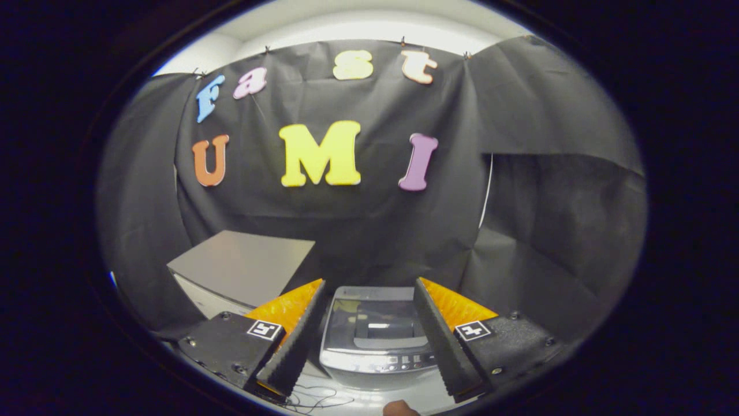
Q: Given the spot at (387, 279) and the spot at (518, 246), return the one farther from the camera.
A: The spot at (387, 279).
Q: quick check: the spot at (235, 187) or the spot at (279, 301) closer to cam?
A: The spot at (279, 301).
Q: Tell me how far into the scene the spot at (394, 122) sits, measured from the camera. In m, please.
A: Approx. 0.650 meters.
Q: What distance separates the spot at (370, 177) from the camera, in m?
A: Approx. 0.709 meters.
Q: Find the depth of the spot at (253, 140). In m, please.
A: Approx. 0.611 meters.
